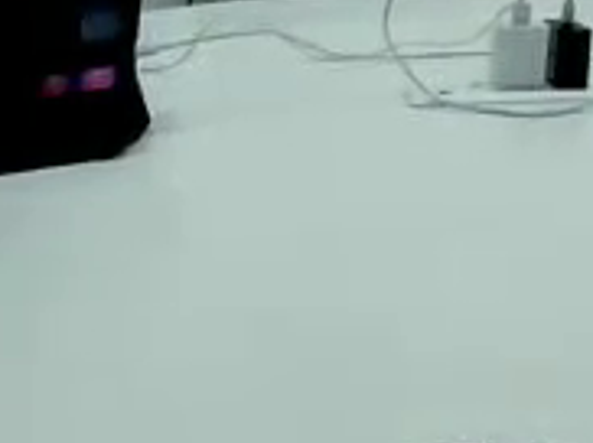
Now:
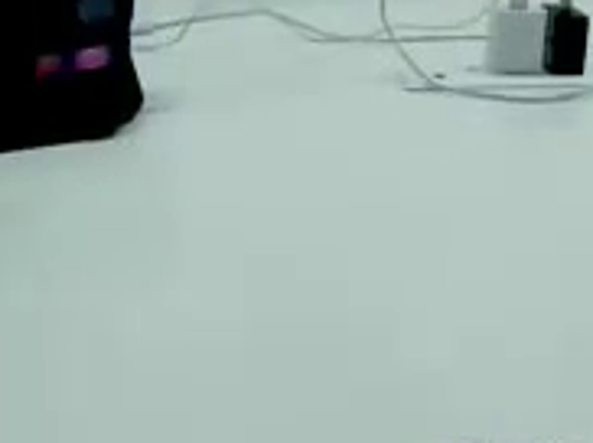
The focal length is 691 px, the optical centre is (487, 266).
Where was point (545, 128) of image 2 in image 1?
[550, 141]
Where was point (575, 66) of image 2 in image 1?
[578, 80]
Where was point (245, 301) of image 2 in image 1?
[252, 317]
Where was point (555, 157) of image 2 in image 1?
[560, 171]
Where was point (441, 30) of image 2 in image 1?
[445, 47]
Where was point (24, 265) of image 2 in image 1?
[32, 284]
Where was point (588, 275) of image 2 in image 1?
[592, 286]
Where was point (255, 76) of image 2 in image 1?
[261, 95]
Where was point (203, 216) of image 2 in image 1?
[210, 234]
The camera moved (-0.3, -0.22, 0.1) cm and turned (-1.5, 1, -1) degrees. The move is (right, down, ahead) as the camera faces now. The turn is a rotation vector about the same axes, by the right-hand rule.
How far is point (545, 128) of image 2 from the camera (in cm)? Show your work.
In image 1: (550, 141)
Lens distortion: small
With the camera's turn undone = (550, 141) rotated by (1.5, -1, 1) degrees = (540, 123)
Parallax in x = 540 - 545 = -5 px, too small to triangulate
Depth ≈ 45.7 cm
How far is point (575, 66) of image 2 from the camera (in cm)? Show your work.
In image 1: (578, 80)
Lens distortion: too large to triangulate
Depth ≈ 54.8 cm
